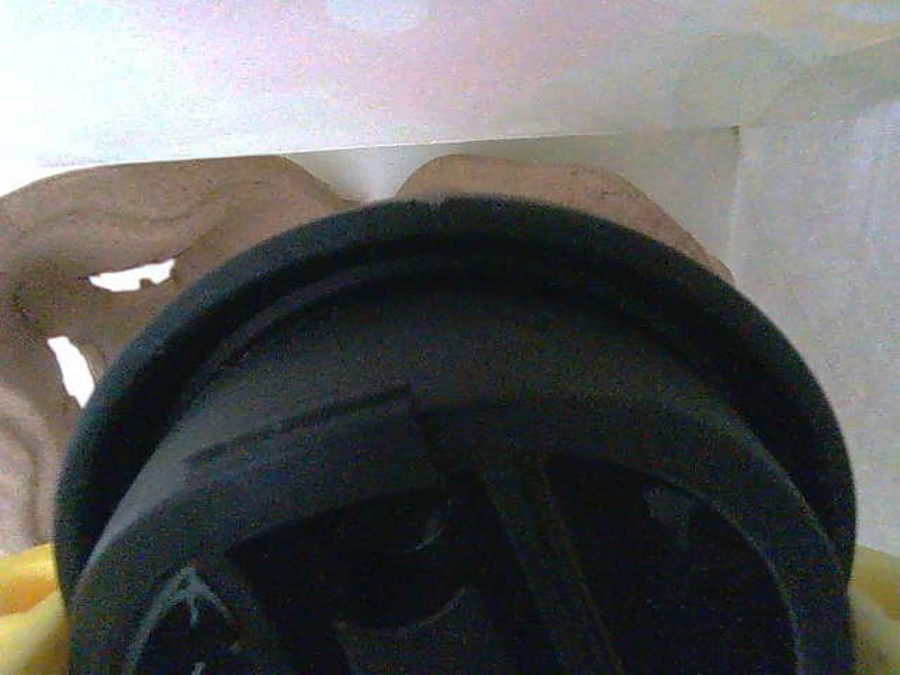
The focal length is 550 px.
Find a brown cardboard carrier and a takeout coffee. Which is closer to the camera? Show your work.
Brown cardboard carrier: pixel (211, 225), depth: about 15.1 cm
Takeout coffee: pixel (464, 450), depth: about 4.7 cm
Compare the depths: 4.7 < 15.1
Answer: takeout coffee
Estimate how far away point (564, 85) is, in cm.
14.5
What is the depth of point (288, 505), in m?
0.047
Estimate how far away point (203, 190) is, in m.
0.149
